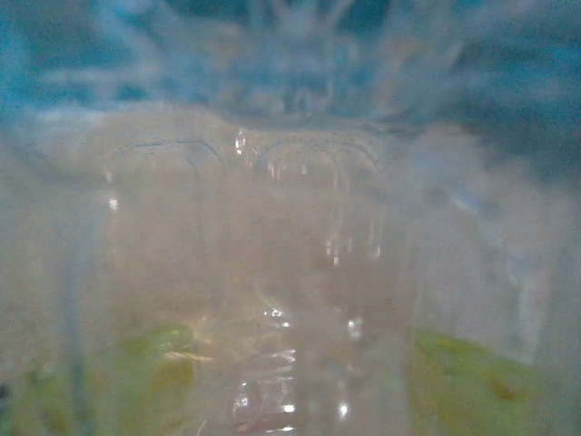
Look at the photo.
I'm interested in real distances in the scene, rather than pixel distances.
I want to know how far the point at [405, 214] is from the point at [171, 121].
My estimate is 0.117 metres.

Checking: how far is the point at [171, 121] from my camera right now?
The camera is 0.168 metres from the point at [171, 121].

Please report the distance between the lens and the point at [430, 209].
The camera is 0.155 metres from the point at [430, 209].

